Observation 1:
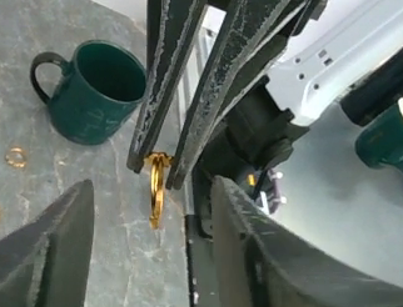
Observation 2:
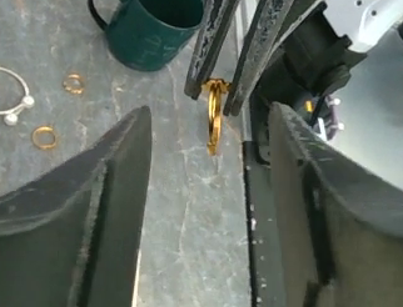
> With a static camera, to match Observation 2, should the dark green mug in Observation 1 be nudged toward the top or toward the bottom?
toward the top
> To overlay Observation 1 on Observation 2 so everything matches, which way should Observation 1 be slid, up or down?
up
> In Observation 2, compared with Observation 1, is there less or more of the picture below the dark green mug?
more
